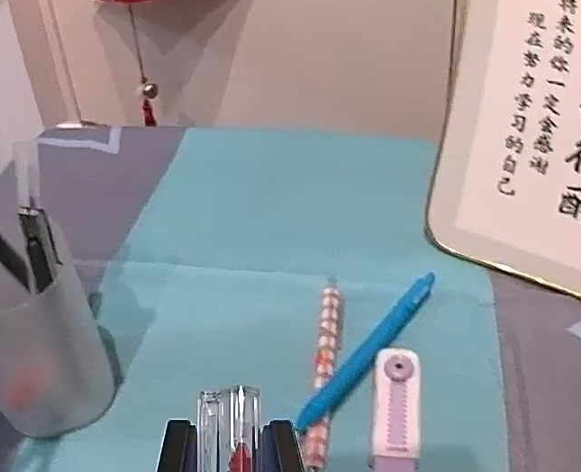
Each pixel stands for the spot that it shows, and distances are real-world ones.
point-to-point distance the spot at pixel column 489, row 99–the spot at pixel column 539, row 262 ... 10.7 cm
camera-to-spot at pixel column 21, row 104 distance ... 70.7 cm
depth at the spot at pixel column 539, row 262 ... 33.3 cm
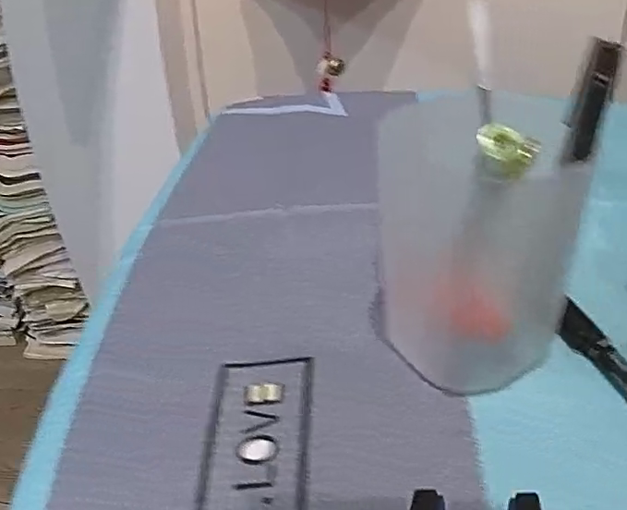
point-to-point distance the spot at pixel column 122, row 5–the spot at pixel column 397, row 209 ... 56.2 cm
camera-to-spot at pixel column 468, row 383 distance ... 20.3 cm
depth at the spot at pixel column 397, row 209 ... 18.7 cm
